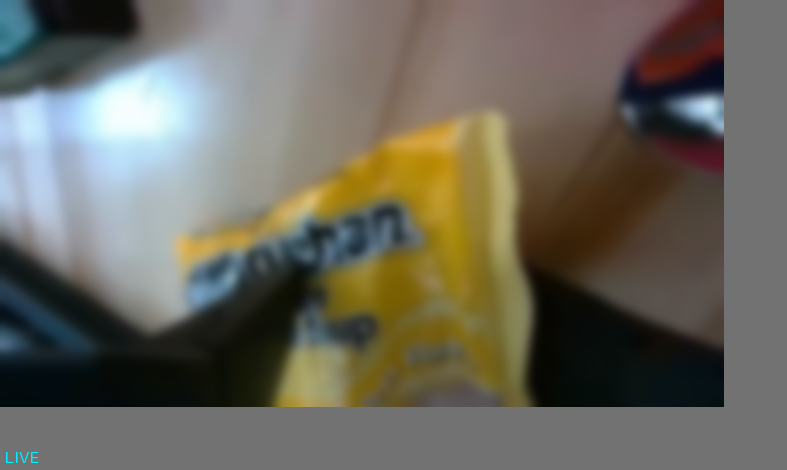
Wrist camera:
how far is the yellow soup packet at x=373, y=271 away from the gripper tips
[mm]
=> 26 mm
